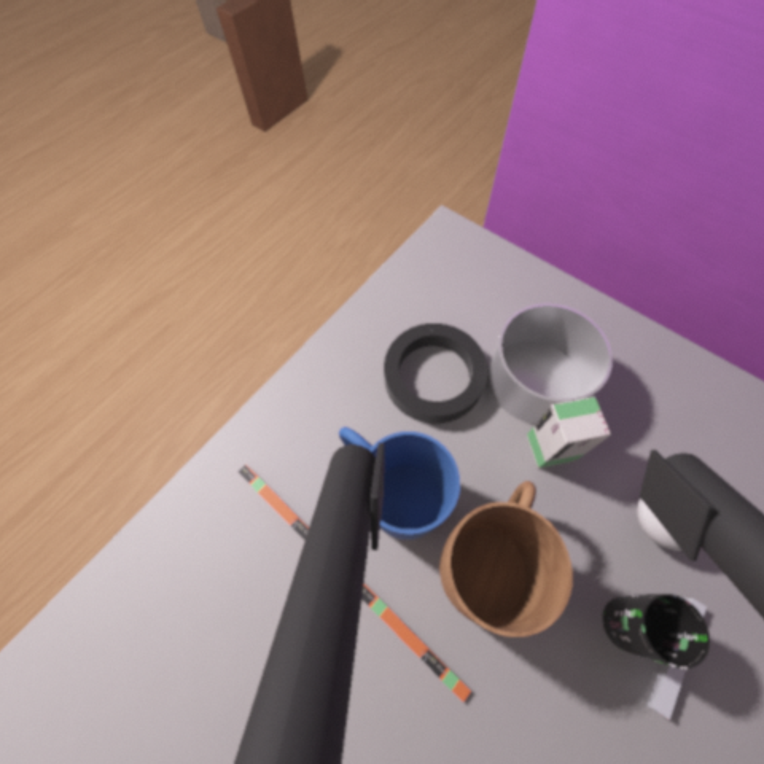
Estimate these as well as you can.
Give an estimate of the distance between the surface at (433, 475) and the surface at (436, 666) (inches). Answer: 6.1 inches.
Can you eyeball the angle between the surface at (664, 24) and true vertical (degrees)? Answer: 0 deg.
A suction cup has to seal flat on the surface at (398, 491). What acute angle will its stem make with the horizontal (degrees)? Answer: 90 deg.
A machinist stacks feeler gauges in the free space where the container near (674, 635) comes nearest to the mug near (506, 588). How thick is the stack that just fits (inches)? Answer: 2.4 inches.
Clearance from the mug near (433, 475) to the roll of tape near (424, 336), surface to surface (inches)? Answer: 1.7 inches.
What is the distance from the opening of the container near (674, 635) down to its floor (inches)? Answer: 2.8 inches.
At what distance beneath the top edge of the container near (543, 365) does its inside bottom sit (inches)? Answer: 2.5 inches.
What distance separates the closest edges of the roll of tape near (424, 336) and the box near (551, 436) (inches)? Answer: 2.3 inches.
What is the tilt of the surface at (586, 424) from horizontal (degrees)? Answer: 0 deg.
